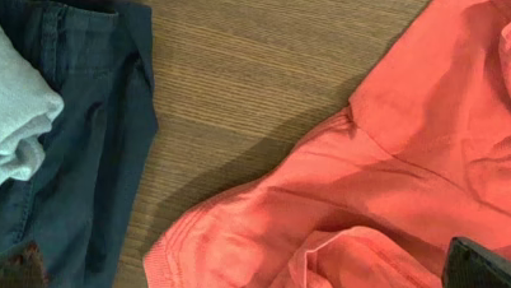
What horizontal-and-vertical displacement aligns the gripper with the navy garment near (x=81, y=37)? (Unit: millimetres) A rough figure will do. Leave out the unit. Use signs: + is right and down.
-96, -8

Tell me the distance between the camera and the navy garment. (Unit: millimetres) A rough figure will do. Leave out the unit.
238

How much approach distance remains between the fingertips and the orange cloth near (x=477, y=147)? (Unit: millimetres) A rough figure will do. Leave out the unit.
176

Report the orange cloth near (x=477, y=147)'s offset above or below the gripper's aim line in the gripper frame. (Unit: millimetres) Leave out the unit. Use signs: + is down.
73

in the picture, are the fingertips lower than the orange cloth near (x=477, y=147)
yes

